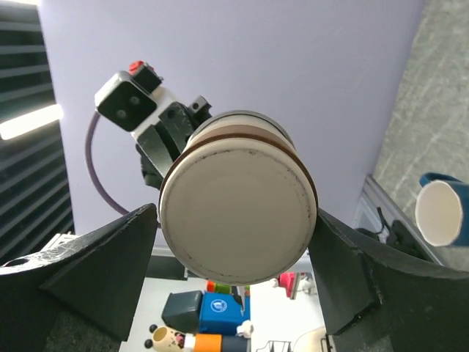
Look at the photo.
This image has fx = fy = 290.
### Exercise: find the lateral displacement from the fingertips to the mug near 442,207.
Just about 26.0 centimetres to the right.

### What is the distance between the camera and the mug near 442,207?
36.0 centimetres or so.

